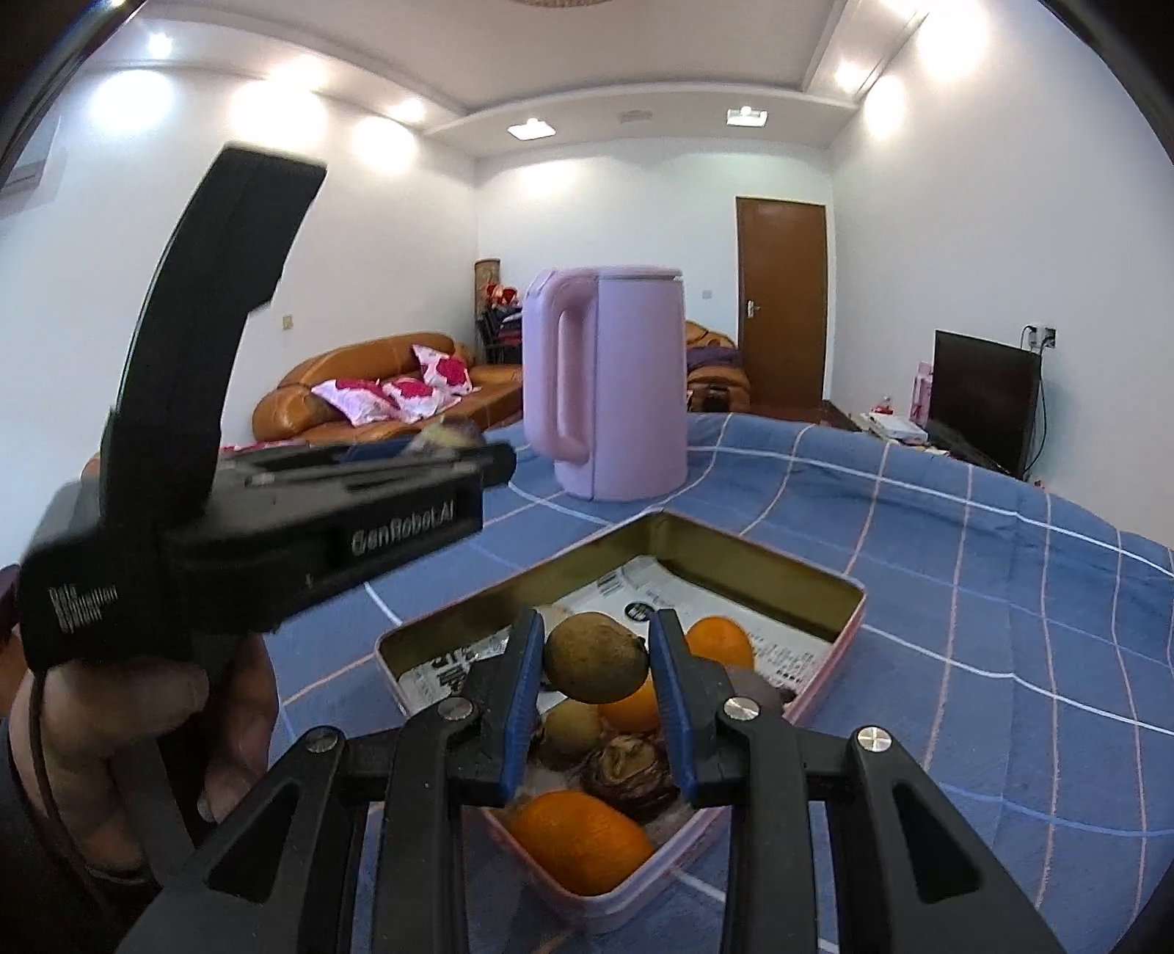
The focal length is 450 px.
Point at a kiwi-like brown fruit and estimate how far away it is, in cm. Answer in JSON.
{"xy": [593, 657], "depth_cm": 10.8}
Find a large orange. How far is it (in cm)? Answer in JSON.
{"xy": [588, 846], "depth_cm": 10.3}
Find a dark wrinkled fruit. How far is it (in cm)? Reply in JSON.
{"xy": [625, 773], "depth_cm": 14.5}
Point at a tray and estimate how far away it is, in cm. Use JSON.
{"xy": [817, 601], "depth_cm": 22.4}
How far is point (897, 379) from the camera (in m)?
2.31
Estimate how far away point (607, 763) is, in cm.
15.0
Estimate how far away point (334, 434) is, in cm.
189.0
